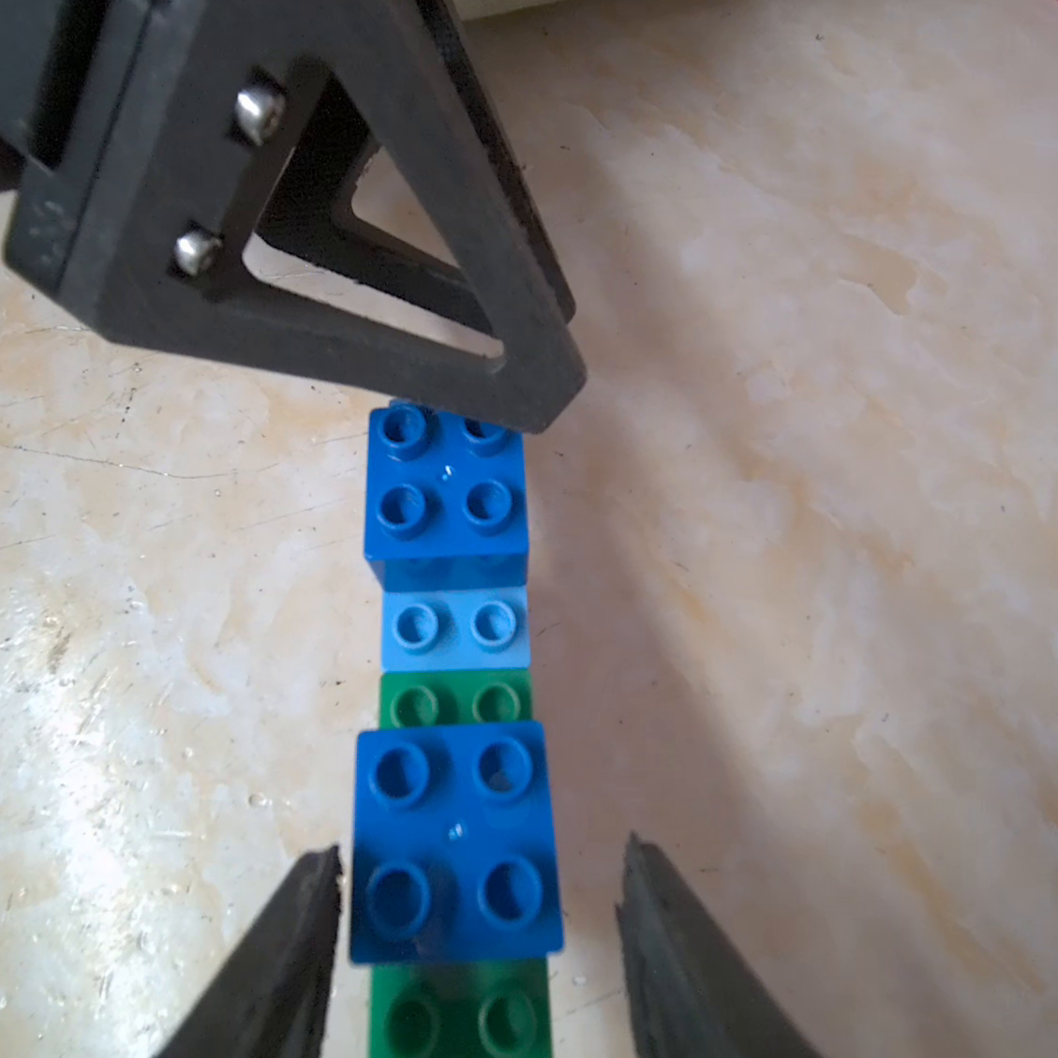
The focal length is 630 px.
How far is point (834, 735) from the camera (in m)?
0.202
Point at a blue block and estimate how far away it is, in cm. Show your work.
Location: (456, 865)
Edge pixels: (353, 850), (554, 838)
Size in pixels = √((554 - 353)² + (850 - 838)²) = 201 px
True size ≈ 3.1 cm
Depth = focal length · true size / size in pixels = 630 · 3.1 / 201 = 9.7 cm
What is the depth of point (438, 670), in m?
0.120
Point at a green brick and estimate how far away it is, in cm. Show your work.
Location: (456, 1017)
Edge pixels: (371, 1022), (549, 1014)
Size in pixels = √((549 - 371)² + (1022 - 1014)²) = 178 px
True size ≈ 2.8 cm
Depth = focal length · true size / size in pixels = 630 · 2.8 / 178 = 9.9 cm
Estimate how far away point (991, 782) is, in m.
0.197
